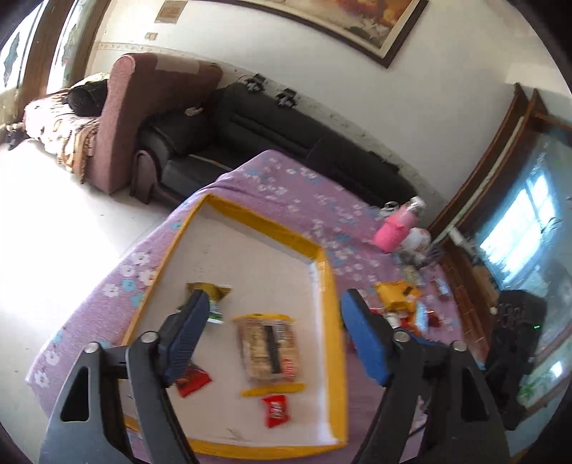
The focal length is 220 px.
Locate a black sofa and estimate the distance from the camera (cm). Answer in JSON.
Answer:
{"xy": [286, 136], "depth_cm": 146.5}

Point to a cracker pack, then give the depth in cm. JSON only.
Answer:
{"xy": [268, 352], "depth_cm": 22.1}

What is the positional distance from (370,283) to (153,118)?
4.603 feet

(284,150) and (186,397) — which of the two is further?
(284,150)

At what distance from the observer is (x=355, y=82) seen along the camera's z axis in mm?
1352

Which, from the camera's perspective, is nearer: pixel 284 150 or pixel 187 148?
pixel 187 148

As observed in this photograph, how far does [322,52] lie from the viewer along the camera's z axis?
1.26 m

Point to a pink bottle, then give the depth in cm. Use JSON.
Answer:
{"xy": [397, 225], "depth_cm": 55.7}

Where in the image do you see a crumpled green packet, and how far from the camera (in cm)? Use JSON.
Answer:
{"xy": [216, 298], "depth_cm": 22.8}

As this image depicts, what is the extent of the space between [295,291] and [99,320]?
0.907 ft

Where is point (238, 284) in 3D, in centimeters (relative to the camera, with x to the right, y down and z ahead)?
(-5.0, 6.8, 29.0)

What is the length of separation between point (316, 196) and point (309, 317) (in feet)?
1.40

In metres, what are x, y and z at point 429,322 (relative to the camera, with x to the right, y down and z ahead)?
(0.412, 0.236, 0.445)

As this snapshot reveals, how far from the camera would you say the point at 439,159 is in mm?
1490

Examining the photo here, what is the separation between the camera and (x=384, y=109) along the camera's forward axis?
4.656 feet

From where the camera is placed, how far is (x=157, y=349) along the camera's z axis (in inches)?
2.61

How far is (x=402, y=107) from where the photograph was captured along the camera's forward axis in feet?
4.46

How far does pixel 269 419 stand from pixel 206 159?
1.33 m

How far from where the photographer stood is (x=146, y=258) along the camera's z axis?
24.6cm

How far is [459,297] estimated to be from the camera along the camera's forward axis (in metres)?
0.96

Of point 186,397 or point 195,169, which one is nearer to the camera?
point 186,397
